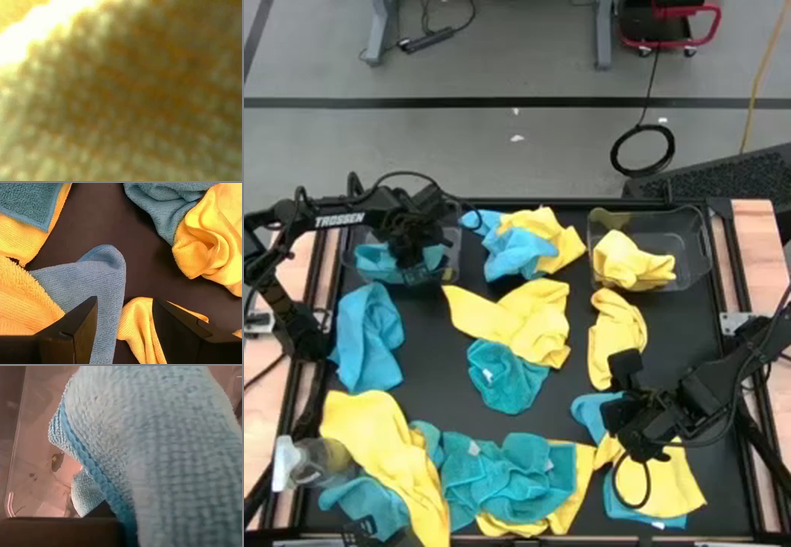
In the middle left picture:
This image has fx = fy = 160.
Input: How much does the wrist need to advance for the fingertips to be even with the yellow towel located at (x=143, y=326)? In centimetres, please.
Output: 6.4
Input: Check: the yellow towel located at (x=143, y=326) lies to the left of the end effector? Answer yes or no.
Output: No
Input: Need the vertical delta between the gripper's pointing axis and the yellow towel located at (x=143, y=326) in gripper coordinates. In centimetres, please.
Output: 7.0 down
